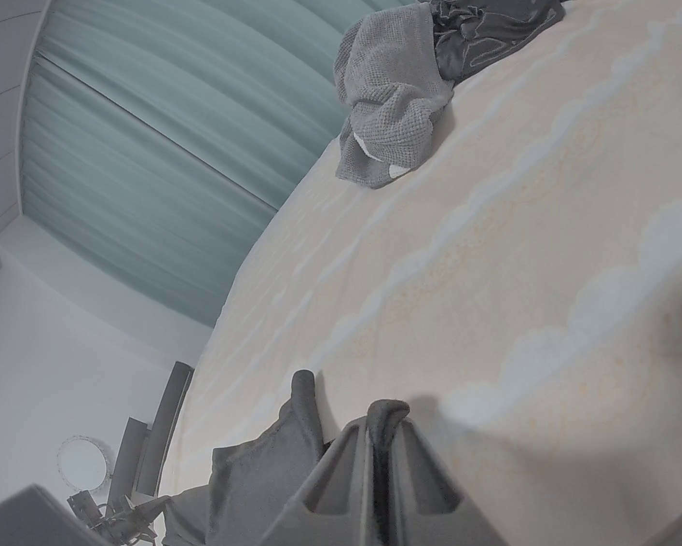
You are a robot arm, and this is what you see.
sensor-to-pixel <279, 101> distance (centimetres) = 113.3
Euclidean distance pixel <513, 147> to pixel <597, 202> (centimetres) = 6.5
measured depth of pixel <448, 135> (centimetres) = 17.4
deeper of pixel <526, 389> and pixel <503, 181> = pixel <503, 181>
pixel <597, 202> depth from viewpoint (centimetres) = 5.8
